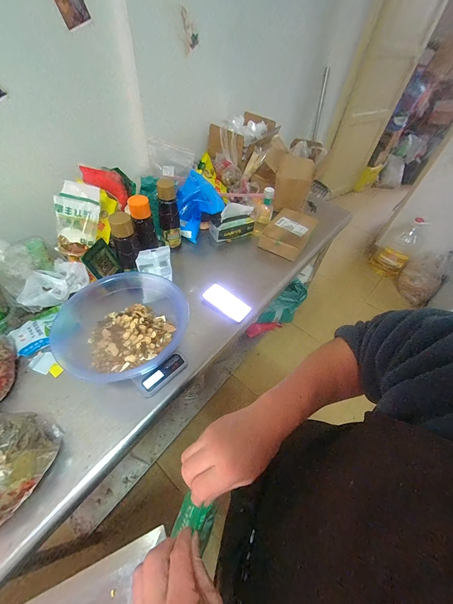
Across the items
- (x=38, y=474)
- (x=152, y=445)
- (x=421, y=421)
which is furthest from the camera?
(x=152, y=445)

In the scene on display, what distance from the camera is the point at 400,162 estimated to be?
1642 millimetres

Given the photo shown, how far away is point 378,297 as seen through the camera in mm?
1589

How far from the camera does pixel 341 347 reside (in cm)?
36.6

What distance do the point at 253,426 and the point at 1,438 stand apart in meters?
0.46

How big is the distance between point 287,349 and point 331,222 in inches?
28.45

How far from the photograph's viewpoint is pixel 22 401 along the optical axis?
56.9cm

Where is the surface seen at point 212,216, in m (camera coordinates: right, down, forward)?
(-0.055, -0.326, 0.955)

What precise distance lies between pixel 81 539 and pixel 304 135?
2.29 m

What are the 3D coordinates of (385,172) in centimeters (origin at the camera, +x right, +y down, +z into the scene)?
(112.5, -91.7, 176.2)

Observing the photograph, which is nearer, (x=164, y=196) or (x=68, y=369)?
(x=68, y=369)

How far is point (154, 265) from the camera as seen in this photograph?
749 mm

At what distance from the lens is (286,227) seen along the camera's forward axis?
951 millimetres

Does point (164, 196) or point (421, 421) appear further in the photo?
point (164, 196)

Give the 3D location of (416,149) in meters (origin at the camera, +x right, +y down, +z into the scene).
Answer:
(1.176, -0.944, 1.547)

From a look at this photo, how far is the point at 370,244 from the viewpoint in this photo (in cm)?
160.6

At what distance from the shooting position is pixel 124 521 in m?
0.94

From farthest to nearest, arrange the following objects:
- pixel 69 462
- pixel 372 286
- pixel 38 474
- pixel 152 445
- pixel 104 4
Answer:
pixel 372 286 → pixel 152 445 → pixel 104 4 → pixel 69 462 → pixel 38 474

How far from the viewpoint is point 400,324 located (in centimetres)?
31.2

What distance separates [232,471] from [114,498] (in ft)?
3.04

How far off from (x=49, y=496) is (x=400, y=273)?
1777 millimetres

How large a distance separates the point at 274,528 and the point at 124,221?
681 millimetres

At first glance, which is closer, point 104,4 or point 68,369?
point 68,369
